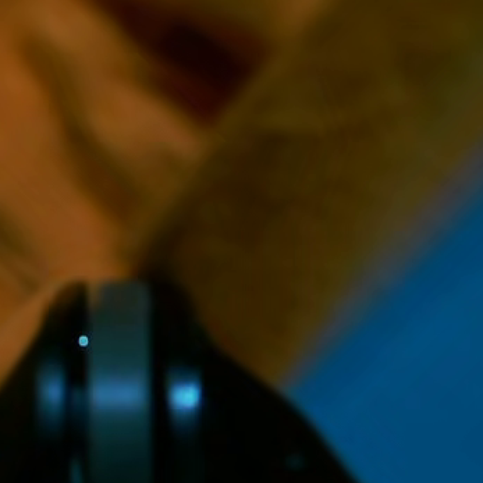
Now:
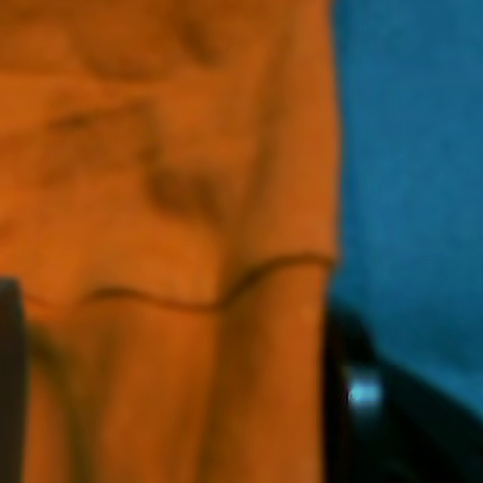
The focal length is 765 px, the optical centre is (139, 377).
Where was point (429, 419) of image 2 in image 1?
on the gripper
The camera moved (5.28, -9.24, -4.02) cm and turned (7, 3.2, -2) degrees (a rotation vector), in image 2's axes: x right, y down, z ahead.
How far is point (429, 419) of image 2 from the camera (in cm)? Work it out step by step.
In image 1: it moves with the camera, so can't triangulate
Depth by eye ≈ 8.0 cm
